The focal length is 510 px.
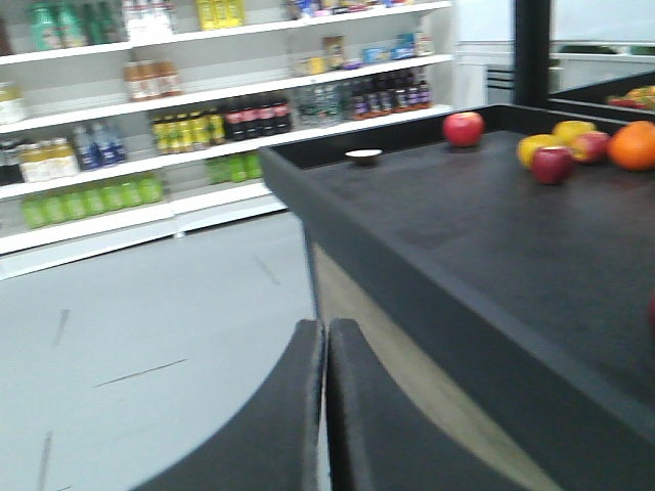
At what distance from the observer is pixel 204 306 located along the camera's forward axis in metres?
2.113

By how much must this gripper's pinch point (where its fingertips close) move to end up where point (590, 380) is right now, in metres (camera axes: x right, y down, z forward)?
(0.204, 0.084, 0.271)

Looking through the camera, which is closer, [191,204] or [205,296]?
[205,296]

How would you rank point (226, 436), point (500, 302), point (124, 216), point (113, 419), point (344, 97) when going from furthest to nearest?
1. point (344, 97)
2. point (124, 216)
3. point (113, 419)
4. point (500, 302)
5. point (226, 436)

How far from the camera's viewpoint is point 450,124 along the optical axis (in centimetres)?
129.6

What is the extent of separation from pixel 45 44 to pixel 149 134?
2.399 ft

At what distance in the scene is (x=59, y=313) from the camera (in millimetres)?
2207

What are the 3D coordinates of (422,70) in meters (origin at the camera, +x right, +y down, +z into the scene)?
(0.656, -1.084, 3.395)

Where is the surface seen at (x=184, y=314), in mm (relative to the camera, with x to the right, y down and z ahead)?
(-566, 338, 2069)

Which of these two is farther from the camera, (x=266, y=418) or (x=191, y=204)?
(x=191, y=204)

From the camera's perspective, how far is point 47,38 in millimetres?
2440

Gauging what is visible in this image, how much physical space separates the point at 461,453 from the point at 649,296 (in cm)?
66.2

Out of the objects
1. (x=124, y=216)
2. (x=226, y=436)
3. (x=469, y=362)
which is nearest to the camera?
(x=226, y=436)

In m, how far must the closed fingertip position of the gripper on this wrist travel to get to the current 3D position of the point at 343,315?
1.066

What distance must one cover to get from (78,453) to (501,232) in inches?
51.28

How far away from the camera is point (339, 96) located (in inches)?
125.64

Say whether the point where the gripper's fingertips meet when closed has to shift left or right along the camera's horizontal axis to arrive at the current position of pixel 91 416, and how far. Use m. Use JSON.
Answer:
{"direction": "left", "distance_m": 0.710}

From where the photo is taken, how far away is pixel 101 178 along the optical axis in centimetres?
281.8

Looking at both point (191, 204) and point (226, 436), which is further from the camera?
point (191, 204)

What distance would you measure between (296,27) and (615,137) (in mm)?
2216

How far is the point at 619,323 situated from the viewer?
569mm

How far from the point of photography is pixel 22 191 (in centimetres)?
258.8

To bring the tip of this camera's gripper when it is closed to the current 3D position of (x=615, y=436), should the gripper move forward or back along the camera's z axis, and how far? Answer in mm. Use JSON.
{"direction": "forward", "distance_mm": 239}

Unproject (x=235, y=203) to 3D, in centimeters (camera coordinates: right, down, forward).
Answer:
(-51.3, -16.6, 294.5)

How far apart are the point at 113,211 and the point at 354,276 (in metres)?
2.450

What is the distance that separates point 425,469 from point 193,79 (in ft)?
10.499

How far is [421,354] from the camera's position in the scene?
81.3 cm
